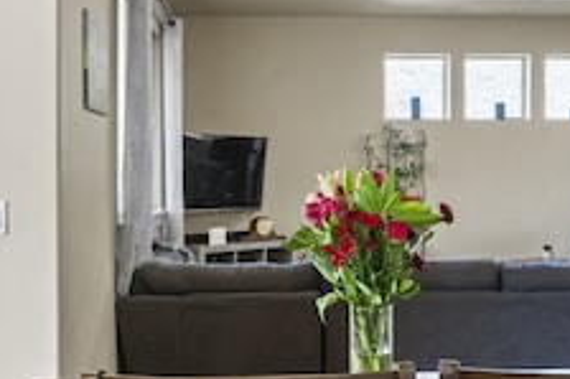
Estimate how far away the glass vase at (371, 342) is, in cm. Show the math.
Endpoints: (372, 305), (371, 372)
Actual size: about 13.5 cm
Apparent size = sqrt((372 - 371)^2 + (372 - 305)^2) = 67 px
Focal length: about 920 px
Depth = focal length * actual size / apparent size = 920 * 13.5 / 67 = 185.4 cm
